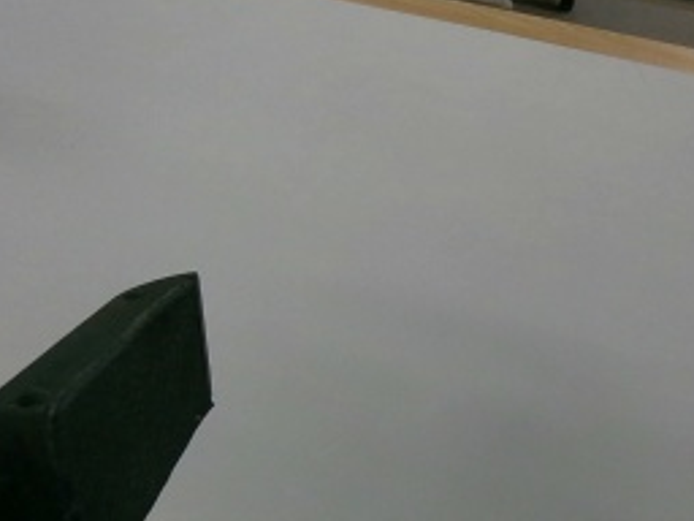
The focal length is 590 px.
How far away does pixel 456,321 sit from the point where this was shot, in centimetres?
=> 20.9 centimetres
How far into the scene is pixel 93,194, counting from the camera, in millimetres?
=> 260 millimetres
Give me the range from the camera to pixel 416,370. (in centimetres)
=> 19.4 centimetres
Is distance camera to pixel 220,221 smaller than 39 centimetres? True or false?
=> true
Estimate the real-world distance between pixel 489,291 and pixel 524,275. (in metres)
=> 0.018 metres
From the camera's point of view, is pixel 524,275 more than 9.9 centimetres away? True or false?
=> true
